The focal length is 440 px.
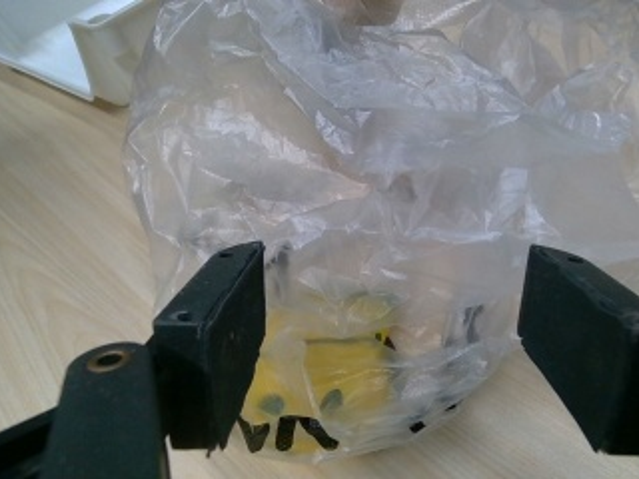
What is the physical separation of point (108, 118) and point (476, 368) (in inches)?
14.56

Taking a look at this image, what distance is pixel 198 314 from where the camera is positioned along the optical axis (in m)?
0.074

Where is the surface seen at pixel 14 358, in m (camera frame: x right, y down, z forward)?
(-0.166, 0.065, 0.249)

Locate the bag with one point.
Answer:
(398, 168)

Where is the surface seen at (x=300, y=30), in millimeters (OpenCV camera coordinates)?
(-10, -110, 229)

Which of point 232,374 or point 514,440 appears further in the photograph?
point 514,440

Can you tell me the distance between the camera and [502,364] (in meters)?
0.187

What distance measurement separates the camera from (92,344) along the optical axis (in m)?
0.244

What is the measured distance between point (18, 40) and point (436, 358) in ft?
2.008

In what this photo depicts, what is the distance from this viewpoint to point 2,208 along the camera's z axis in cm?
34.1

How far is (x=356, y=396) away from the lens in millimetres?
160

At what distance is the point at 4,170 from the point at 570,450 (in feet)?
1.433

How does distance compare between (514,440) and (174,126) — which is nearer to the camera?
(514,440)

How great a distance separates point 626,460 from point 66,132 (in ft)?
1.467

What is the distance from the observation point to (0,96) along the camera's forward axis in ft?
1.535

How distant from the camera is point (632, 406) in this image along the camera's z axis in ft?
0.201

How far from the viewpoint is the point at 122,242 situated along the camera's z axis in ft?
0.948

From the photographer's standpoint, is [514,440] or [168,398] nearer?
[168,398]
